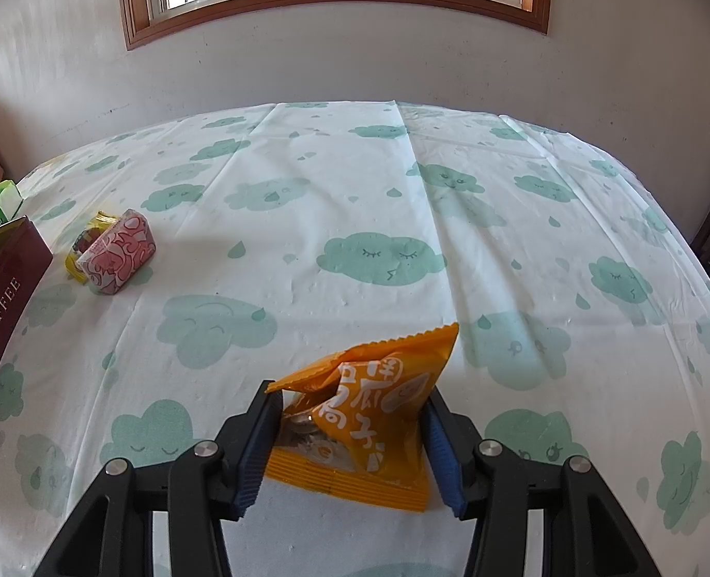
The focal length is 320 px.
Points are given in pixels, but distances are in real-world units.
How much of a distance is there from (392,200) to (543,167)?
0.681 ft

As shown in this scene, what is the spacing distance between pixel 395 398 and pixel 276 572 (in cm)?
7.9

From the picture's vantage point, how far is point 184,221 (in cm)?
21.2

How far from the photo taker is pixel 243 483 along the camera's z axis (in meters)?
0.06

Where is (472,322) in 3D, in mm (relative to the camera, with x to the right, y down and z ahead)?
(59, 17, 151)

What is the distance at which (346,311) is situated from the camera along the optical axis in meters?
0.16

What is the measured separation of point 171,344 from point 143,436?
0.164 feet

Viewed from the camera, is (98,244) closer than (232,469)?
No

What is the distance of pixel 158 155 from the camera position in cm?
31.7

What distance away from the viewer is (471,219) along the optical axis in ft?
0.69

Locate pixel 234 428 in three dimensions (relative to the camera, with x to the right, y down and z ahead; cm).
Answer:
(-3.4, 4.0, 8.0)

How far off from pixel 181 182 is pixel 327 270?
19.3cm

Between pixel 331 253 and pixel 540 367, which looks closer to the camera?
pixel 540 367

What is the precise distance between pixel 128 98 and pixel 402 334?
4.865 feet

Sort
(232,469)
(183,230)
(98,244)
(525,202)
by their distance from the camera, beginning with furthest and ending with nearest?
1. (525,202)
2. (183,230)
3. (98,244)
4. (232,469)

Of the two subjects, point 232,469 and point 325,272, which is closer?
point 232,469

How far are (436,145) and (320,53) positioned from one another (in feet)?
2.81

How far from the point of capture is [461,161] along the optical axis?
0.28m

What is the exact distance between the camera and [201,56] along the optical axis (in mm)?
824

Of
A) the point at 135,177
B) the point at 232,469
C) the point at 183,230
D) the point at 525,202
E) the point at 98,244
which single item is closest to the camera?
the point at 232,469

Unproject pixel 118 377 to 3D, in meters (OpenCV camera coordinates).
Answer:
(-0.121, 0.044, 0.125)

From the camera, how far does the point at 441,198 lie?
0.23 metres

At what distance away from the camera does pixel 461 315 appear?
0.15 m
